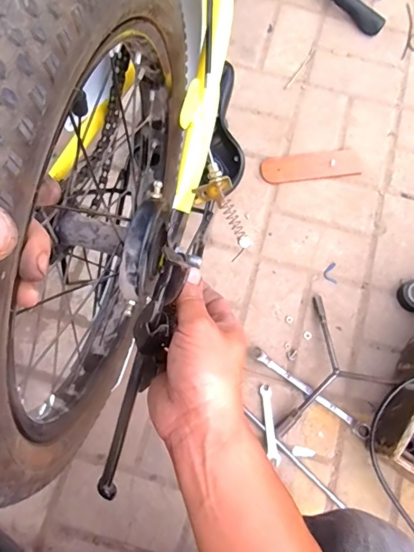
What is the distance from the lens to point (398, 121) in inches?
32.06

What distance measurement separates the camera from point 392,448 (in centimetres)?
56.5

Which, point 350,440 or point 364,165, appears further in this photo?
point 364,165

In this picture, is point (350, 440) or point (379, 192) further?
point (379, 192)

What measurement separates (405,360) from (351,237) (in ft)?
0.758

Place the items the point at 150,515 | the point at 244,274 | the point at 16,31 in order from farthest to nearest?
the point at 244,274, the point at 150,515, the point at 16,31

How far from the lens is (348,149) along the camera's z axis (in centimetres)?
79.2

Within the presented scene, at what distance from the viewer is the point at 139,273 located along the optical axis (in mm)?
299

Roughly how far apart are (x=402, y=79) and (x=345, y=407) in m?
0.671

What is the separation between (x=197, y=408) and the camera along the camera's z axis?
9.98 inches

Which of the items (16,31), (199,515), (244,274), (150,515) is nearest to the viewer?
(16,31)

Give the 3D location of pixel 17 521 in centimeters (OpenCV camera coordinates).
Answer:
(-28.2, 36.5, 60.4)

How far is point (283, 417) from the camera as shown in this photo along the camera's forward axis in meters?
0.645

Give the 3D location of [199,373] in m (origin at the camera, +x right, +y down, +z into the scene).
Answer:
(-0.005, 0.062, 0.258)

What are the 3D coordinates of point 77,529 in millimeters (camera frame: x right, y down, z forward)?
(-191, 375, 601)

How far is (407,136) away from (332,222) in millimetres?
246

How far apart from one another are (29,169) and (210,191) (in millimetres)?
214

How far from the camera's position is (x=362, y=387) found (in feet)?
2.192

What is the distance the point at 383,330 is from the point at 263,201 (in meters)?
0.312

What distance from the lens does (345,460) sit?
638 mm

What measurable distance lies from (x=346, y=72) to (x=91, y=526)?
37.48 inches

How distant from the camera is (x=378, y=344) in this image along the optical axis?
0.694 metres
